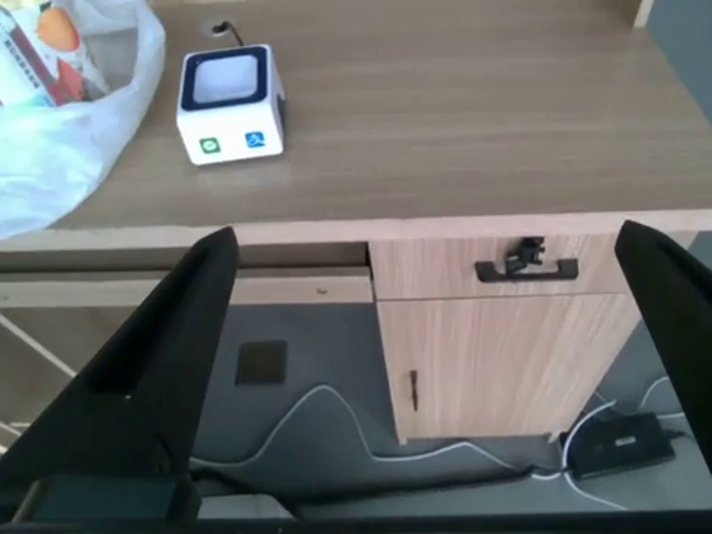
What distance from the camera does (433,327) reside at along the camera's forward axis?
0.66m

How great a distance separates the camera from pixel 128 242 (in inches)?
19.32

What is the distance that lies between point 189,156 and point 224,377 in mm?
710

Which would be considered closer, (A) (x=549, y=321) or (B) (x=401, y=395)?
(A) (x=549, y=321)

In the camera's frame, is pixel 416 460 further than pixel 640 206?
Yes

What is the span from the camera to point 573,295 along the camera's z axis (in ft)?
1.92

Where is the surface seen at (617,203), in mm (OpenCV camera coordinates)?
(248, -60, 442)

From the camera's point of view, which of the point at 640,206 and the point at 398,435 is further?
the point at 398,435

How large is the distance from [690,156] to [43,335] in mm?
896

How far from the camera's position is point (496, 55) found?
0.62 m

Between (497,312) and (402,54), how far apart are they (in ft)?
1.18

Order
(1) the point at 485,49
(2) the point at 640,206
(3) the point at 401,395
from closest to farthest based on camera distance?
(2) the point at 640,206 < (1) the point at 485,49 < (3) the point at 401,395

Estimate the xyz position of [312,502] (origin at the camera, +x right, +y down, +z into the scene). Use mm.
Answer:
(-84, 464, 965)

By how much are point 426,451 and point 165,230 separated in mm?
771

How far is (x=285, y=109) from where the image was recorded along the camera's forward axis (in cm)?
57.6

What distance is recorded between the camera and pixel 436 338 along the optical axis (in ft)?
2.25

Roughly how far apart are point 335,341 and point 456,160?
0.73 metres

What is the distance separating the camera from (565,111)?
536mm

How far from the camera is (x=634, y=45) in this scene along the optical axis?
0.61 m

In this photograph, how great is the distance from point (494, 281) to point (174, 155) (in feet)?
1.24

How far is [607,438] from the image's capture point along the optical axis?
1.05 meters

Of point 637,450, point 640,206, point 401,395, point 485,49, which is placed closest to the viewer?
point 640,206

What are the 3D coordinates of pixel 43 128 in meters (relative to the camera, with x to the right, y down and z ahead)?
(-0.285, -0.127, 0.462)
